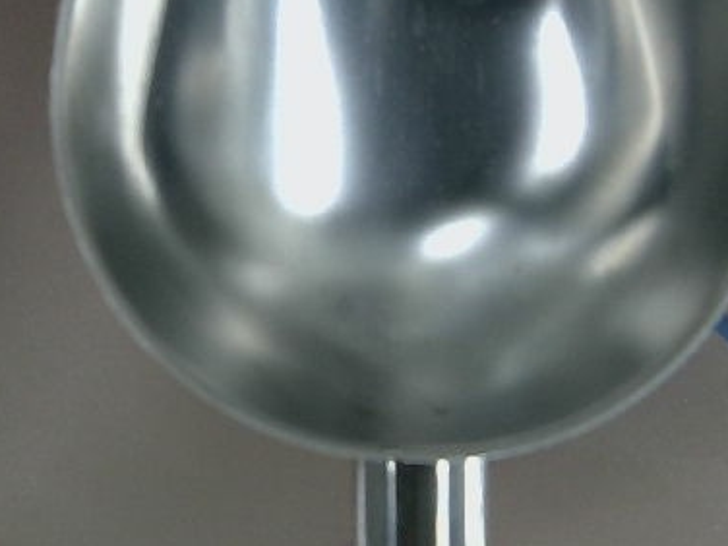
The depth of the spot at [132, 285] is 13.1 centimetres.
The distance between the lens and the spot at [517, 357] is 12.9 centimetres.
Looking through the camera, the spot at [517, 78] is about 13.2 centimetres away.
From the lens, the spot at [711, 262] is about 15.9 centimetres away.
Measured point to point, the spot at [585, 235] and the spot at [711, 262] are 3.9 centimetres apart.
